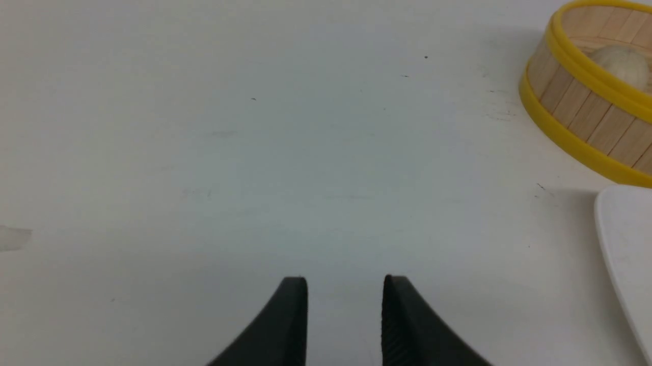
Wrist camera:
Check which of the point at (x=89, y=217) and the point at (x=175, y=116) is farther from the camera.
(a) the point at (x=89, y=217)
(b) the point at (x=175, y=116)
b
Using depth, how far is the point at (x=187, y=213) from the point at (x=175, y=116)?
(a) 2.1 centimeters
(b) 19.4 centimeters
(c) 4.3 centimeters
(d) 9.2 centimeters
d
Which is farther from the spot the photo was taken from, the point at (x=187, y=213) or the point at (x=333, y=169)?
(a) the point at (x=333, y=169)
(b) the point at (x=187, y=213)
a
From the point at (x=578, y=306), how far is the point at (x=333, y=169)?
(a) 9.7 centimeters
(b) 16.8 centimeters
b
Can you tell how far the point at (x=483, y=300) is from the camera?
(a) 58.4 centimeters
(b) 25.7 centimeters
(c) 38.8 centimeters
b
